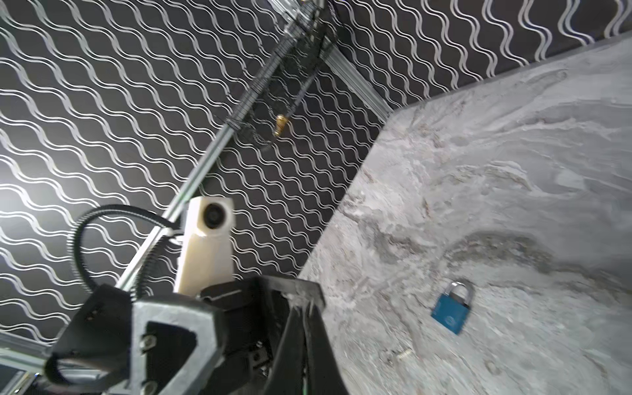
Distance of the point at [343, 88] from the lens, in cm?
Answer: About 74.4 centimeters from the camera.
Out of the point at [445, 70] and the point at [544, 177], which one is the farther away?
Answer: I think the point at [445, 70].
Which sits in front relative to the camera, the point at [308, 18] or the point at [351, 346]?
Answer: Looks like the point at [351, 346].
Is it more than 90 centimeters from the camera to the point at [351, 335]?
Answer: No.
Say whether the point at [347, 223] is located less than 100 centimeters from the camera that shot this.
Answer: Yes.
